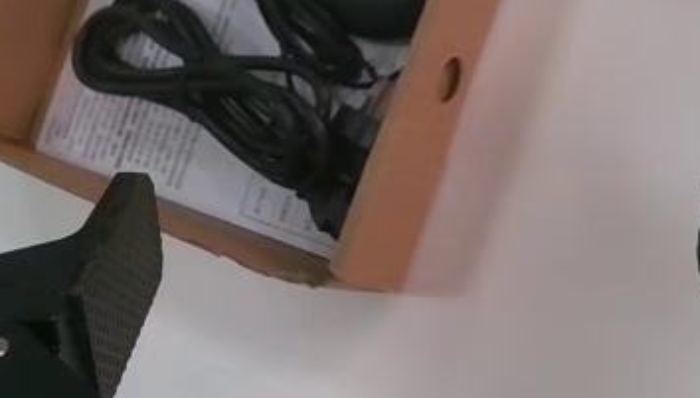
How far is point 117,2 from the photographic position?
412mm

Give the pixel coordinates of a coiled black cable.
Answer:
(222, 70)

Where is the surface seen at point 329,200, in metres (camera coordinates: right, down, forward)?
(-0.008, 0.000, 0.353)

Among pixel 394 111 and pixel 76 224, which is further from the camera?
pixel 76 224

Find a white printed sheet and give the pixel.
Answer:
(115, 125)

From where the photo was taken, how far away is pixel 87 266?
12.1 centimetres

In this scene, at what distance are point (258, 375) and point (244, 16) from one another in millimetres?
165

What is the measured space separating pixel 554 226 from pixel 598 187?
2.2cm

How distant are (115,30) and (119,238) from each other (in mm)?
316

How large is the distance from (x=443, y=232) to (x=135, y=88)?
0.15 m

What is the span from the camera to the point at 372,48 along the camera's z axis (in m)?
0.37

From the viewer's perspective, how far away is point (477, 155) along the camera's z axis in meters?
0.35

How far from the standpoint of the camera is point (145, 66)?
16.98 inches

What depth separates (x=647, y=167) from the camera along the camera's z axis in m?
0.32

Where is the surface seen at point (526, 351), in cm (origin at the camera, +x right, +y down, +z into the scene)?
(6.8, 5.8, 33.0)

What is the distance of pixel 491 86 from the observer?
34.8 centimetres

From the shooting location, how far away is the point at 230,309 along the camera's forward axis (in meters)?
0.39
